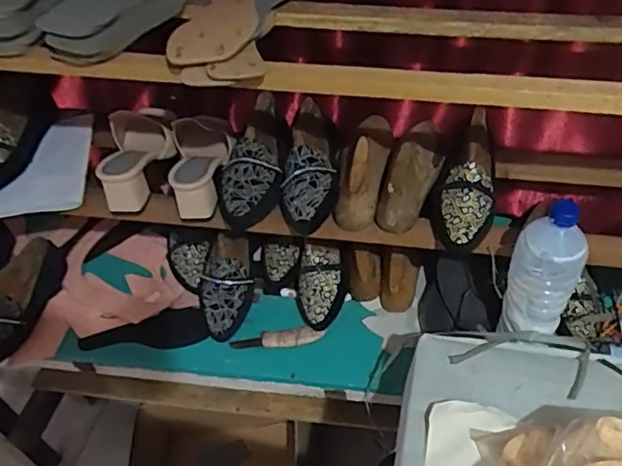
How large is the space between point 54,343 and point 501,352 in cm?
68.5

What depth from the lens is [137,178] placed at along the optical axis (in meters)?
0.818

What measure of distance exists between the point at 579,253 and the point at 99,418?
4.442ft

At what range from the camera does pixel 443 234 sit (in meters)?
0.739

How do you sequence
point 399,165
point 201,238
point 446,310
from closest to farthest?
point 399,165 < point 446,310 < point 201,238

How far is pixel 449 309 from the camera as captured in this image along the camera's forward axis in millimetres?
888

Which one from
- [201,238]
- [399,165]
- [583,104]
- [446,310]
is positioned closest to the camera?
[583,104]

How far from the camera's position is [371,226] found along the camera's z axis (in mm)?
798

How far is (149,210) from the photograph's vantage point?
2.688ft

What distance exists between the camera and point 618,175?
2.722 ft

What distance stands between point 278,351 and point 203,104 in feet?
1.525

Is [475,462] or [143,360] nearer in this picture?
[475,462]

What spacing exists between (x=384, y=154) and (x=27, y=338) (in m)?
0.617

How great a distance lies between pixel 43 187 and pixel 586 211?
33.62 inches

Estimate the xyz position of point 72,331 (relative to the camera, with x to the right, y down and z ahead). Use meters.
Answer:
(-0.374, 0.160, 0.958)

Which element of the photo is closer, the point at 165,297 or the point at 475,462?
the point at 475,462

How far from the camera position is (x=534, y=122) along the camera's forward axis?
2.959ft

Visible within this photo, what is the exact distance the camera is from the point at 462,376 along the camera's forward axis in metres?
0.678

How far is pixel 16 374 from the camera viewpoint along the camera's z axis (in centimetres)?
156.4

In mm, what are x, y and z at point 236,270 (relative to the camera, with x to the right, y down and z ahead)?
(-112, 60, 911)

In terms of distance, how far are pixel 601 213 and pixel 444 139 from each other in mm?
319

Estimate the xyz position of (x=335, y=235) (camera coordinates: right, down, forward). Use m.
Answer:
(0.036, 0.005, 0.778)

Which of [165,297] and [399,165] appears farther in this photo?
[165,297]
